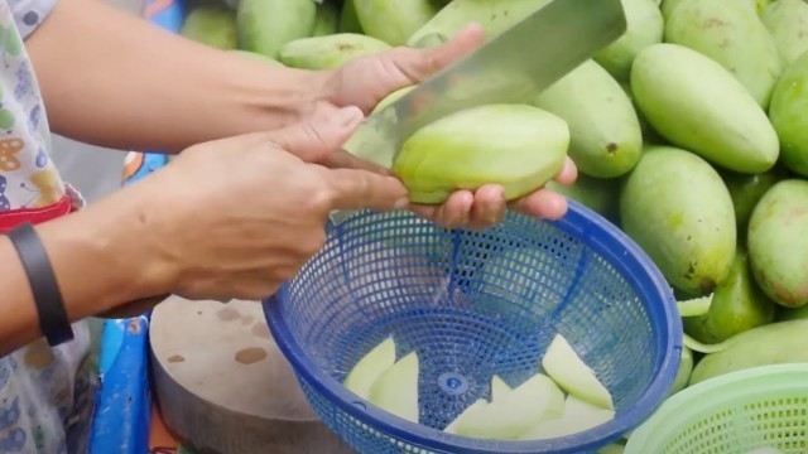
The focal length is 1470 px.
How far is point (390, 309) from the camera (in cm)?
115.0
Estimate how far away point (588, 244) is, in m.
1.102
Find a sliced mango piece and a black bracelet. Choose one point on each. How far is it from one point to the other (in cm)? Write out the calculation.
Sliced mango piece: pixel (511, 411), depth ≈ 103.2 cm
Black bracelet: pixel (42, 285), depth ≈ 84.2 cm
Difference across the image ≈ 29.8 cm
Depth difference = 103.2 - 84.2 = 19.0 cm
Distance = √(difference across the image² + depth difference²) = √(29.8² + 19.0²) = 35.3 cm
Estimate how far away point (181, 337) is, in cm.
119.5
